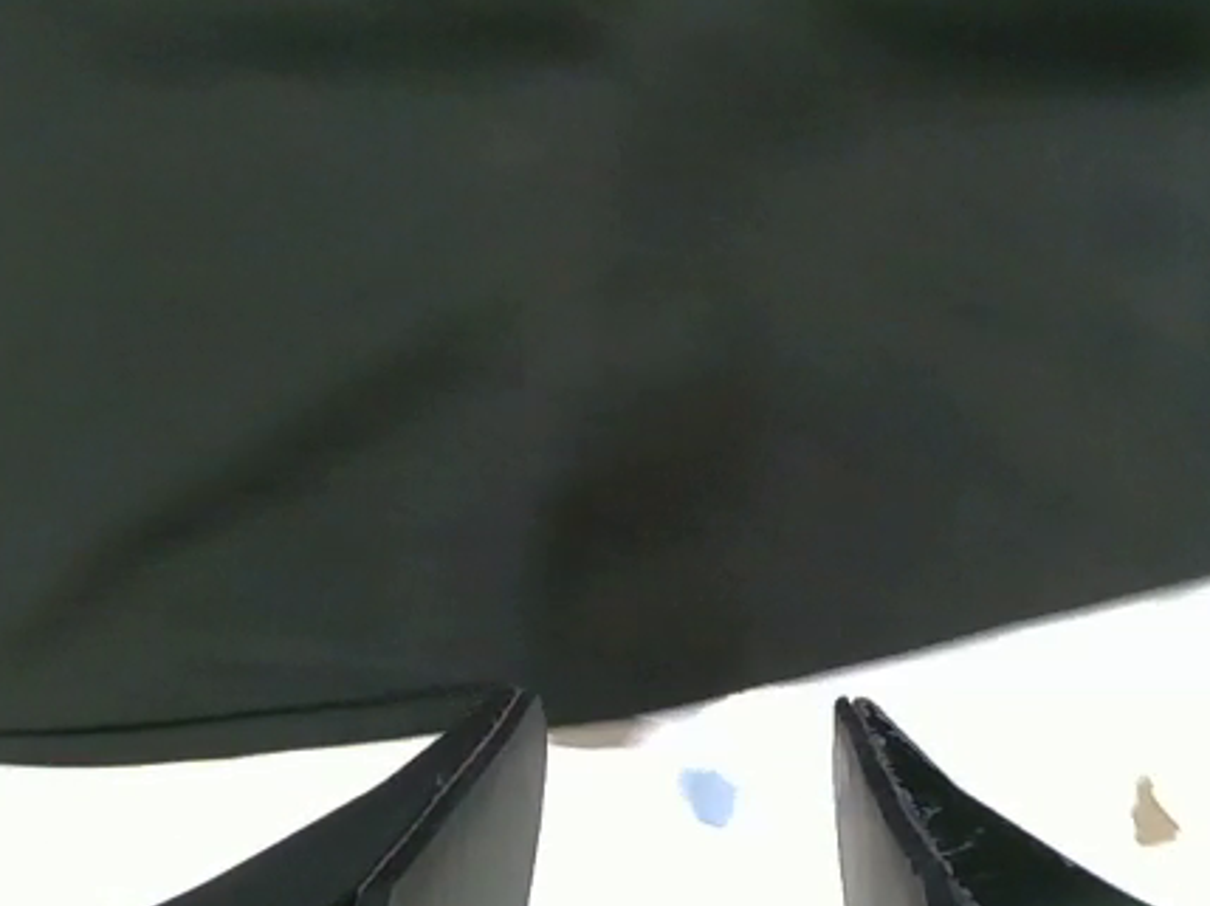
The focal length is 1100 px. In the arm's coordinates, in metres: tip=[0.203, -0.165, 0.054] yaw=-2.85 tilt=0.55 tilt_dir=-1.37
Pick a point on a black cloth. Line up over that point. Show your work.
Black cloth: pixel (605, 278)
Where the gripper would land: (680, 593)
Gap right in the picture ≈ -0.012 m
Gap up in the picture ≈ 0.055 m
Picture right, in the arm's axes = (cos(yaw), sin(yaw)) = (cos(-2.85), sin(-2.85)) = (-0.958, -0.287)
Picture up, in the arm's axes = (-sin(yaw), cos(yaw)) = (0.287, -0.958)
Move = gap right * picture right + gap up * picture up = -0.012 * (-0.958, -0.287) + 0.055 * (0.287, -0.958) = (0.027, -0.049) m
New position = tip + move = (0.203, -0.165) + (0.027, -0.049) = (0.230, -0.214) m
Distance to move = sqrt(0.027^2 + (-0.049)^2) = 0.056 m
Lined up before the move (within 0.02 m)? 0.056 >= 0.02, so no
